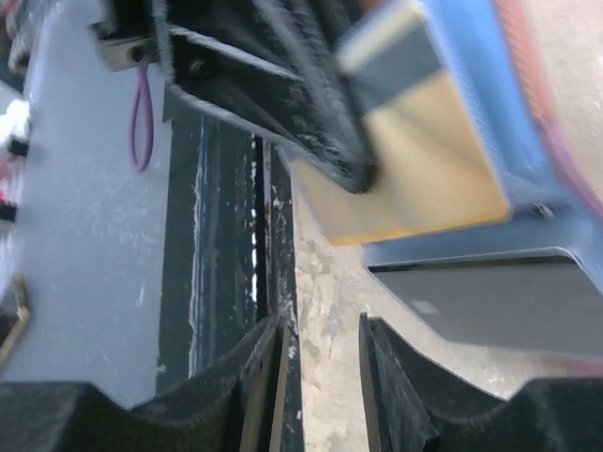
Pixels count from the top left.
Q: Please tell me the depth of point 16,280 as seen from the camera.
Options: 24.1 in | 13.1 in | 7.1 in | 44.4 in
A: 24.1 in
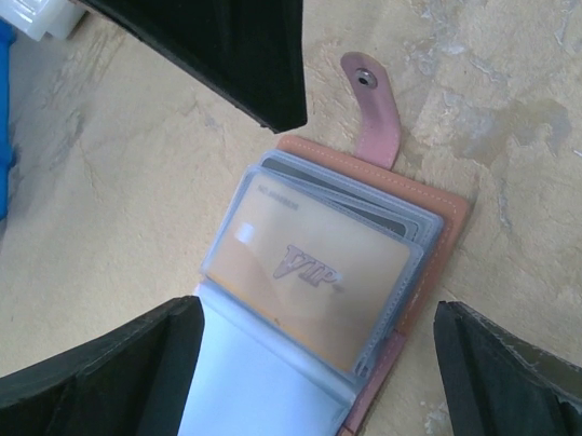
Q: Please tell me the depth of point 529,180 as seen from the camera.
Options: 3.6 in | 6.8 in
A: 6.8 in
